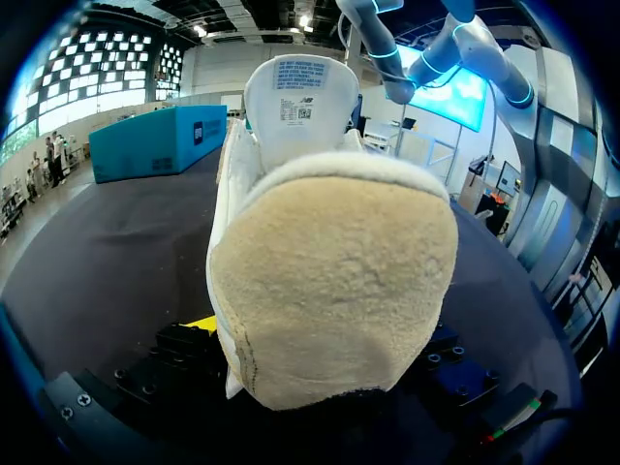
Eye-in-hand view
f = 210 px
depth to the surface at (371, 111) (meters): 3.65
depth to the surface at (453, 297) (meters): 0.16
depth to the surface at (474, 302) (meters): 0.15
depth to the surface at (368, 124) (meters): 3.23
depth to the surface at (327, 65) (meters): 0.08
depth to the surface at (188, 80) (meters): 3.75
